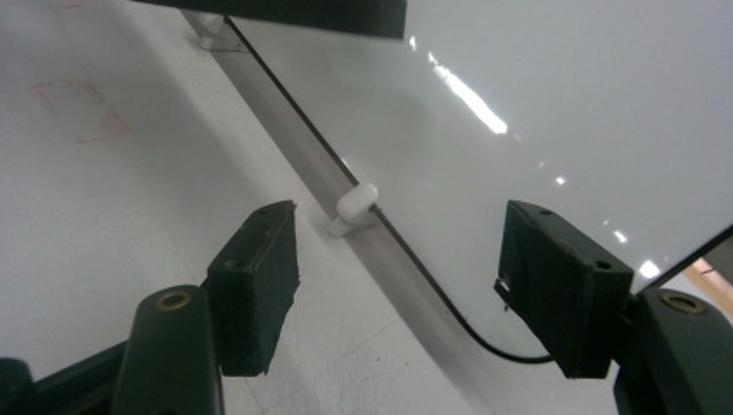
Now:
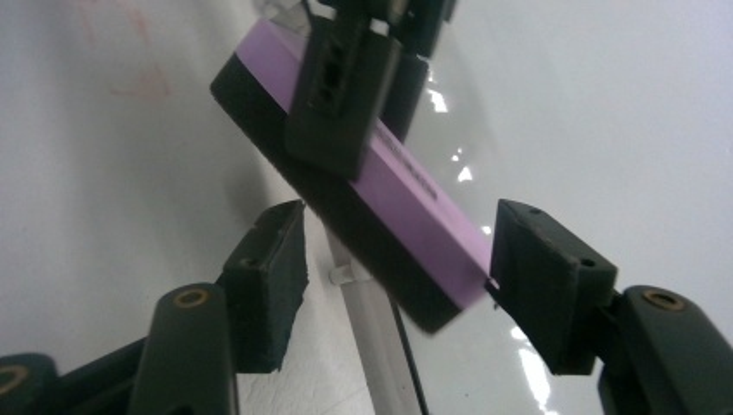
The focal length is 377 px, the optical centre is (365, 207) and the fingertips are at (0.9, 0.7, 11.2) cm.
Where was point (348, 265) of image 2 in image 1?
[343, 213]
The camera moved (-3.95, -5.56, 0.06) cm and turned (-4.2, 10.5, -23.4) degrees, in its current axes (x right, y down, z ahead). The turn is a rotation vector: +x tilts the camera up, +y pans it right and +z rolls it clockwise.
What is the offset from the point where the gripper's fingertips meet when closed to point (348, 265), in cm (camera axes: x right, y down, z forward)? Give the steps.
Same point in image 1: (343, 213)
Lens distortion: small
Without the rotation = (343, 213) rotated by (4.2, -10.5, 23.4) degrees = (279, 162)
Parallax in y = 162 − 265 = -103 px
Pixels from centre = 162 − 207 = -45 px
Depth = (focal length × move down − pixels from centre × move ahead) / parallax = (377 × (-5.56) − (-45) × 0.06) / (-103) = (-2096.12 − (-2.7)) / (-103) = -2093.42 / (-103) = 20.3 cm
Right of the camera = (x − centre x) × depth / focal length = (348 − 365) × 20.3 / 377 = -0.9 cm
Down from the camera = (y − centre y) × depth / focal length = (265 − 207) × 20.3 / 377 = 3.1 cm
Offset = (right, down, depth) − fingertips = (-0.9, 3.1, 20.3) − (0.9, 0.7, 11.2) = (-1.8, 2.4, 9.1) cm
Would the fingertips close on that exact spot? no
